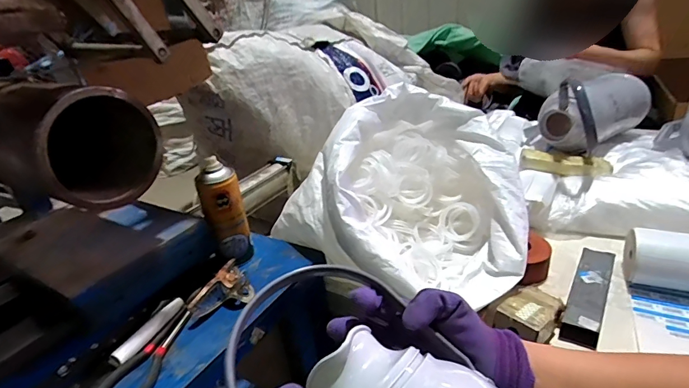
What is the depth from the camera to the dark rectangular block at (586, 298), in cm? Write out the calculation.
Edges: (599, 250), (577, 345)
Actual span parallel to the image plane ≈ 14.8 cm
Span in pixels = √((599 − 577)² + (345 − 250)²) = 98 px
Focal length ≈ 410 px
Distance from the camera = focal length × actual span ÷ span in pixels = 410 × 14.8 ÷ 98 = 61.9 cm
